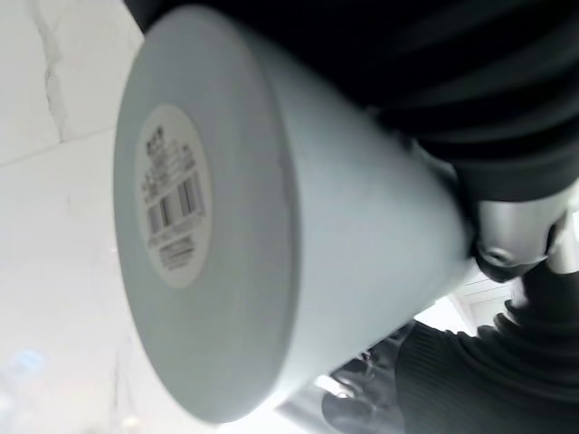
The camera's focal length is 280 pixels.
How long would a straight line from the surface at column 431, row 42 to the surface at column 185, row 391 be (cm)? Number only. 8.2
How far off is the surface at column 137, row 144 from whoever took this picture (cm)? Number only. 6.6
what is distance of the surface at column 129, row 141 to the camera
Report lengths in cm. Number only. 6.9
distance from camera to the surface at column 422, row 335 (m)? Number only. 0.179
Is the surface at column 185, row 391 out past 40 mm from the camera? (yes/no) Yes.
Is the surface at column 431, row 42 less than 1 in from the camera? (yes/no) No.
